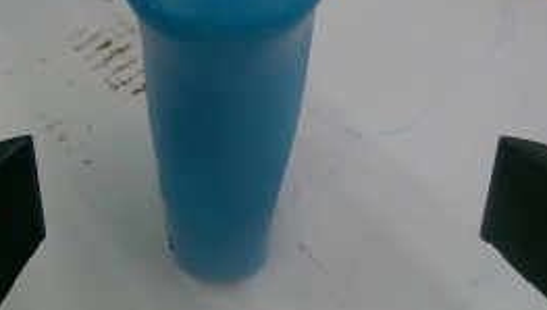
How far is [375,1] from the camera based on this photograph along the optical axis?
31.5cm

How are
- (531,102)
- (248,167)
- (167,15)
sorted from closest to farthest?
(167,15)
(248,167)
(531,102)

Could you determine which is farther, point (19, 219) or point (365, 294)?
point (365, 294)

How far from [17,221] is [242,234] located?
8.6 centimetres

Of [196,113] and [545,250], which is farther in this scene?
[196,113]

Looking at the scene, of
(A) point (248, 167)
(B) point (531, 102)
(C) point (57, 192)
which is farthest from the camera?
(B) point (531, 102)

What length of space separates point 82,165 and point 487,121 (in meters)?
0.22

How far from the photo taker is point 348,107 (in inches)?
10.17

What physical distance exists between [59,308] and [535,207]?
6.86 inches

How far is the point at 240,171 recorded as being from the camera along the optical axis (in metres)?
0.13

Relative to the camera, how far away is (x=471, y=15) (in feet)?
1.03

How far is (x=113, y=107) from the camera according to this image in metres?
0.24

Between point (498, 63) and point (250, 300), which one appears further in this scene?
point (498, 63)

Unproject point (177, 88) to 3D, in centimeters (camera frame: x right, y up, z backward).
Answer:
(-2.2, 1.5, -10.1)

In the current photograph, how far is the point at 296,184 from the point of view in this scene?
22.8 cm

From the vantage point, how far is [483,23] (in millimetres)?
308

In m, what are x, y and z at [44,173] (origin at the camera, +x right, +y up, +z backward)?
(-0.115, -0.010, -0.216)

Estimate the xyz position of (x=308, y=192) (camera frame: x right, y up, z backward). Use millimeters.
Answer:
(16, -18, -225)

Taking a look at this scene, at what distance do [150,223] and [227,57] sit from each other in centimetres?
14.0

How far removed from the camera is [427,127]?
0.26 meters

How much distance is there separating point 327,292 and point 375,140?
8.7 centimetres

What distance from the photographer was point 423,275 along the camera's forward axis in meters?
0.21

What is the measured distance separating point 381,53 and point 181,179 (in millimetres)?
193
